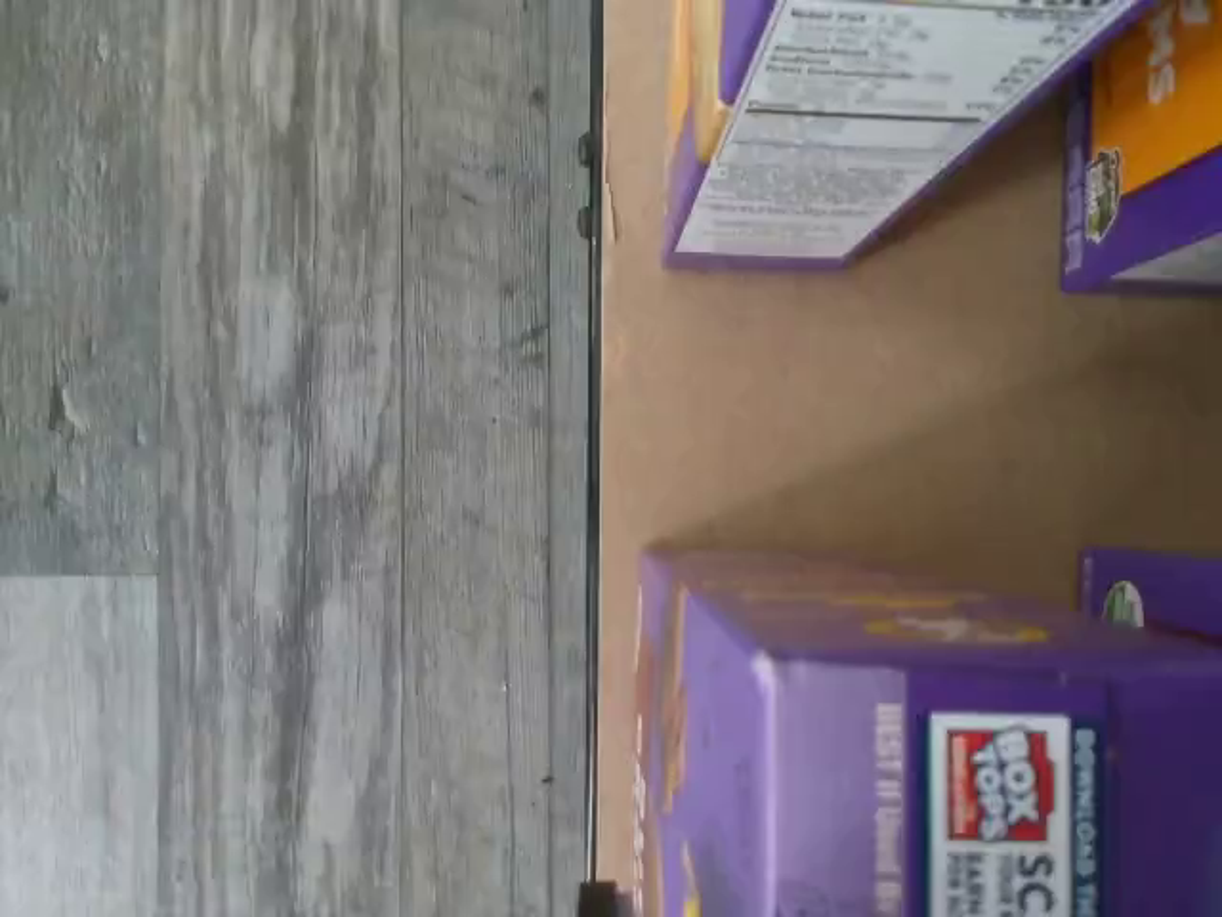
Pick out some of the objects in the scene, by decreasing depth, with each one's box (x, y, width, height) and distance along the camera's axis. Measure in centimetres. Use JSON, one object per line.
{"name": "purple cardboard box", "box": [1062, 0, 160, 292], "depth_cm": 26.1}
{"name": "purple cardboard box", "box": [1081, 548, 141, 92], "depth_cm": 25.3}
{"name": "purple cardboard box", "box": [664, 0, 482, 267], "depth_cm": 18.5}
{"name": "purple cardboard box", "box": [632, 552, 590, 365], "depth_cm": 10.4}

